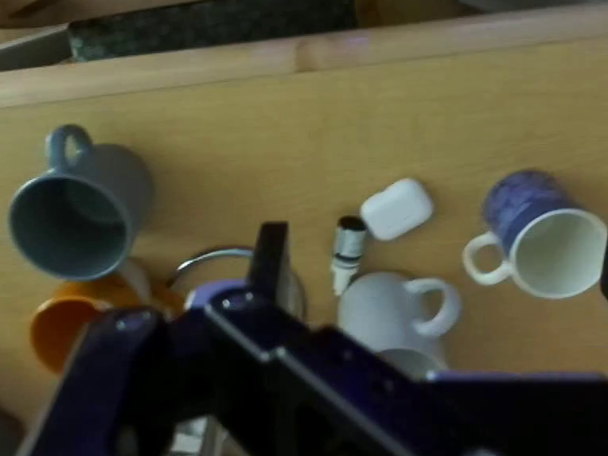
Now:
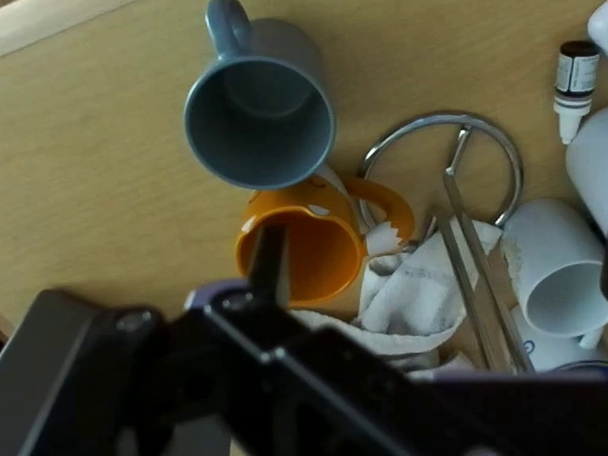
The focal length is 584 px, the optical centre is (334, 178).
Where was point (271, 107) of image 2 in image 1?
[105, 212]
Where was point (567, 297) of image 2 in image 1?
hidden
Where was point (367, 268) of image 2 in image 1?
hidden
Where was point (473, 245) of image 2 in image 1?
hidden
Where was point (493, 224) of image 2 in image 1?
hidden
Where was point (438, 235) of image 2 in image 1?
hidden
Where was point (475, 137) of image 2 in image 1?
hidden
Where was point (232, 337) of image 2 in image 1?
on the gripper
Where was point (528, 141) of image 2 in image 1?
[311, 286]
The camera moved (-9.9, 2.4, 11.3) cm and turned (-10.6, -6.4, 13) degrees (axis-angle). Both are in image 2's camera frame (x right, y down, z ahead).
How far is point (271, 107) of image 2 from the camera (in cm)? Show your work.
Match in image 1: (105, 212)
Lens distortion: small
With the camera's turn undone = (105, 212) rotated by (10.6, 6.4, -13) degrees = (178, 147)
Shift in x = 178 - 271 = -93 px
Pixels from centre = 178 - 334 = -156 px
Depth = (focal length · move right - pixels from centre · move ahead) / shift = (584 · (-9.9) - (-156) · 11.3) / (-93) = (-5781.6 - (-1762.8)) / (-93) = -4018.8 / (-93) = 43.2 cm
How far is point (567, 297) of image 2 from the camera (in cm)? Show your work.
Match in image 1: hidden, so can't triangulate
Estimated depth ≈ 46.5 cm
